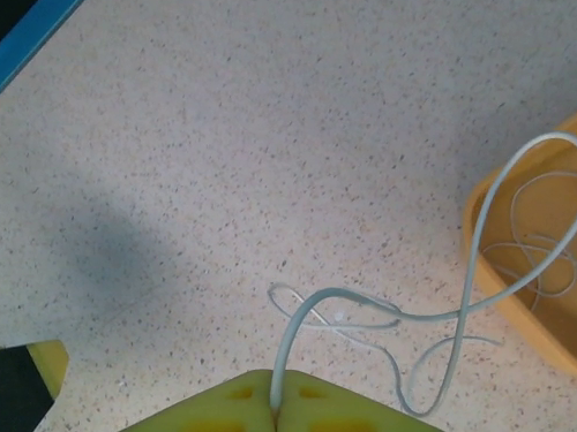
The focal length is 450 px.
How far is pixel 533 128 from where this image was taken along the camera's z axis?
40.2 centimetres

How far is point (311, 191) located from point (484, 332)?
0.180 m

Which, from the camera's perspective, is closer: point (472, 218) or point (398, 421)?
point (398, 421)

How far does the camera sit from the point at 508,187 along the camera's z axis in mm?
362

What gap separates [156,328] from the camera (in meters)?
0.377

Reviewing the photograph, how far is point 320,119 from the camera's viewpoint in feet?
1.423

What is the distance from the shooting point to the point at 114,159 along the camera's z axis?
0.448 m

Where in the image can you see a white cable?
[283,354]

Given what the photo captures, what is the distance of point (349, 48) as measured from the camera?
18.13 inches

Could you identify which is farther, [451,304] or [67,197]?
[67,197]

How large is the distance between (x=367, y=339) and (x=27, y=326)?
299mm

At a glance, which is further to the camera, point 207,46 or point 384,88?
point 207,46

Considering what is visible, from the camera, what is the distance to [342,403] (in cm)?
7.5

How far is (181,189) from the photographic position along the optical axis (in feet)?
1.393

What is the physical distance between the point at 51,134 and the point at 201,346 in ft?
0.936

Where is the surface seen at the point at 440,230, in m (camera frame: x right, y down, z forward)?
(0.125, 0.013, 0.378)

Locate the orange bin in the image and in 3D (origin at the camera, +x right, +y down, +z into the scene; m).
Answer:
(546,339), at (0.156, 0.075, 0.275)

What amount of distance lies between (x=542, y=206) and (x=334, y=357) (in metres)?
0.207

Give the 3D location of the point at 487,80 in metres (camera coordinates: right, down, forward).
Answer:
(0.184, -0.126, 0.426)
